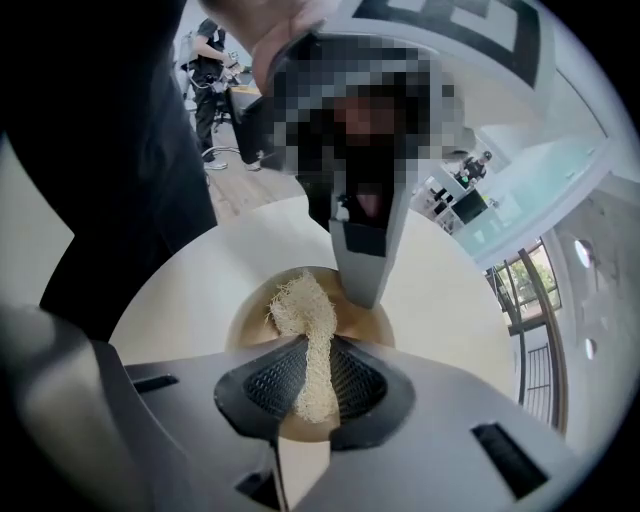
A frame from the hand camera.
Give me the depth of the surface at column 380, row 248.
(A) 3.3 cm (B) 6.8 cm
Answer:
B
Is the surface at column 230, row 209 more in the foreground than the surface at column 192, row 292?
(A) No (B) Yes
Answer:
A
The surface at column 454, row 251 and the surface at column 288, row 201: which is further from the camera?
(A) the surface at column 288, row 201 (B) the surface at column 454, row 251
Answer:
B
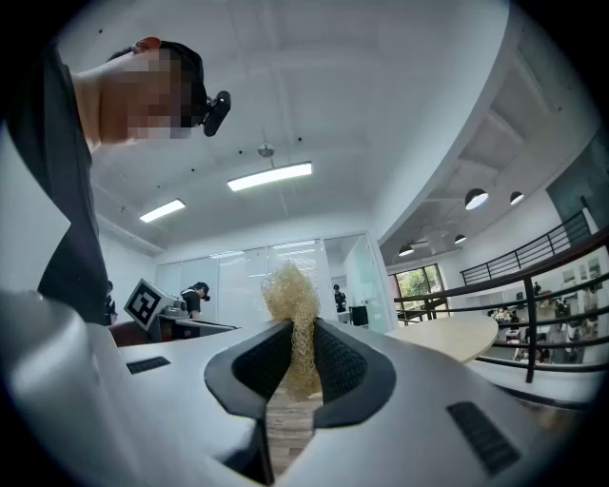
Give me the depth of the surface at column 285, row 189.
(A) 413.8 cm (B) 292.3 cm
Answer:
B
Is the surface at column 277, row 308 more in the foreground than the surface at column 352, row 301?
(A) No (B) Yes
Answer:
B
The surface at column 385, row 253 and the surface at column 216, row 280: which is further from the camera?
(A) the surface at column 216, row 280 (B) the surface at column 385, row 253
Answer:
B
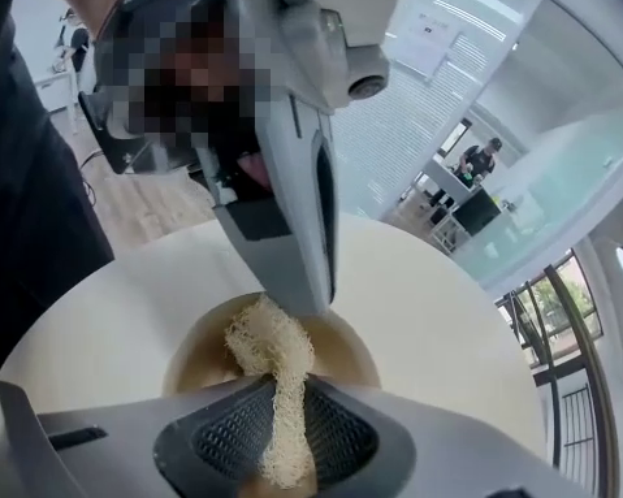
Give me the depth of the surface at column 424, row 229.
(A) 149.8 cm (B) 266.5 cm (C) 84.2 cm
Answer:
B
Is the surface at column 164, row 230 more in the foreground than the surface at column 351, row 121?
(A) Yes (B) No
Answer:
A
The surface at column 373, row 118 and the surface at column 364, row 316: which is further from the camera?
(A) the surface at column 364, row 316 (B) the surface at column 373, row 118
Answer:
B
